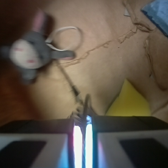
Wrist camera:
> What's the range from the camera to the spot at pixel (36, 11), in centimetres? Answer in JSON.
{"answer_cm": 13}
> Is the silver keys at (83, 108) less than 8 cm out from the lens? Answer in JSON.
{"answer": false}
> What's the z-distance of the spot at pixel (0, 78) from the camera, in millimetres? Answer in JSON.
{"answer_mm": 164}
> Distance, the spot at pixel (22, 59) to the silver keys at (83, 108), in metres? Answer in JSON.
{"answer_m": 0.10}
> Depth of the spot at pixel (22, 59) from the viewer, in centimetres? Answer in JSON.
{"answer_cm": 11}
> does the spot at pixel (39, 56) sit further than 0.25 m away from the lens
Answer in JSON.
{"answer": false}
